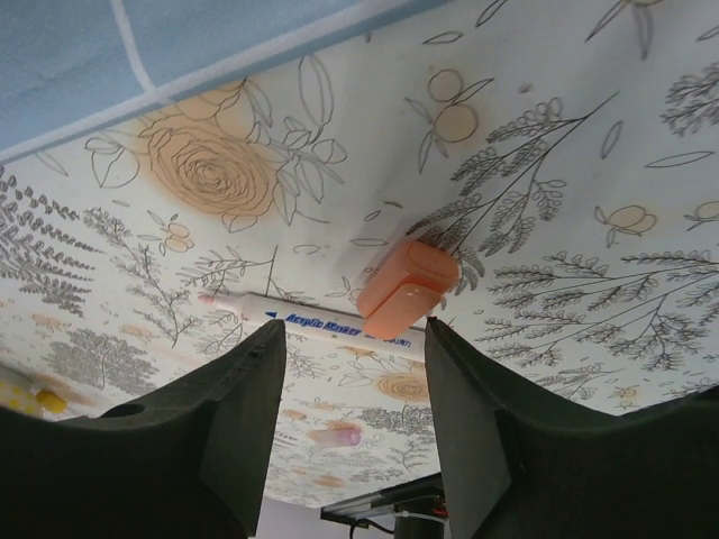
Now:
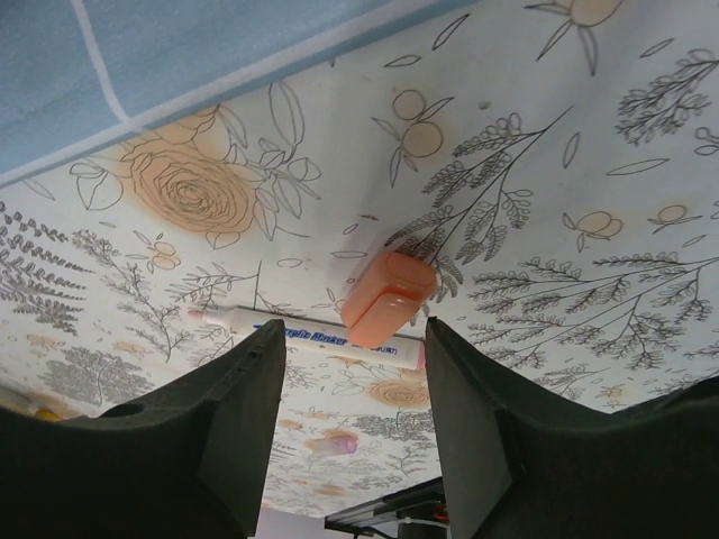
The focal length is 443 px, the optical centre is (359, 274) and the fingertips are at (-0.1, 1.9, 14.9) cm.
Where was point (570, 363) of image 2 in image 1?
[585, 362]
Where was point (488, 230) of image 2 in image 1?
[515, 222]
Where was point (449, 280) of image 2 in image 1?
[470, 272]
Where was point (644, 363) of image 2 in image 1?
[662, 364]
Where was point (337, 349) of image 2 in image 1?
[349, 340]
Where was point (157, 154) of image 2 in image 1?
[177, 130]
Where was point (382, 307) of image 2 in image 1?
[400, 297]
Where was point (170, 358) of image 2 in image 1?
[176, 344]
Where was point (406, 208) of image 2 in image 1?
[432, 195]
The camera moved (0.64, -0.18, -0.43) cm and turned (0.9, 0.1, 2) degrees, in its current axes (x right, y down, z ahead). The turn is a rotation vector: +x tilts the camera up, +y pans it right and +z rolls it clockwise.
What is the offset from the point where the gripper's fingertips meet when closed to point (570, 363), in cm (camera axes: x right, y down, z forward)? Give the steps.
In image 1: (585, 362)
Lens distortion: small
Without the rotation = (585, 362) rotated by (-0.9, -0.1, -2) degrees = (588, 361)
Shift in x = 588 − 570 = 18 px
Pixels from centre = 588 − 359 = 229 px
Depth = (focal length × move right − pixels from centre × move ahead) ÷ shift = (443 × 0.64 − 229 × (-0.43)) ÷ 18 = (283.52 − (-98.47)) ÷ 18 = 381.99 ÷ 18 = 21.2 cm
Right of the camera = (x − centre x) × depth ÷ focal length = (570 − 359) × 21.2 ÷ 443 = 10.1 cm
Down from the camera = (y − centre y) × depth ÷ focal length = (363 − 274) × 21.2 ÷ 443 = 4.3 cm
From the fingertips = (right, down, depth) − fingertips = (10.1, 4.3, 21.2) − (-0.1, 1.9, 14.9) = (10.2, 2.4, 6.3) cm
If I closed now, would that point be between the fingertips? no
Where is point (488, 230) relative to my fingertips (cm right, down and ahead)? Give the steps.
In image 1: (515, 222)
Lens distortion: small
Without the rotation = (515, 222) rotated by (-0.9, -0.1, -2) degrees = (512, 224)
Shift in x = 512 − 488 = 24 px
Pixels from centre = 512 − 359 = 153 px
Depth = (focal length × move right − pixels from centre × move ahead) ÷ shift = (443 × 0.64 − 153 × (-0.43)) ÷ 24 = (283.52 − (-65.79)) ÷ 24 = 349.31 ÷ 24 = 14.6 cm
Right of the camera = (x − centre x) × depth ÷ focal length = (488 − 359) × 14.6 ÷ 443 = 4.3 cm
Down from the camera = (y − centre y) × depth ÷ focal length = (230 − 274) × 14.6 ÷ 443 = -1.5 cm
From the fingertips = (right, down, depth) − fingertips = (4.3, -1.5, 14.6) − (-0.1, 1.9, 14.9) = (4.4, -3.4, -0.3) cm
If I closed now, would that point be between the fingertips? no
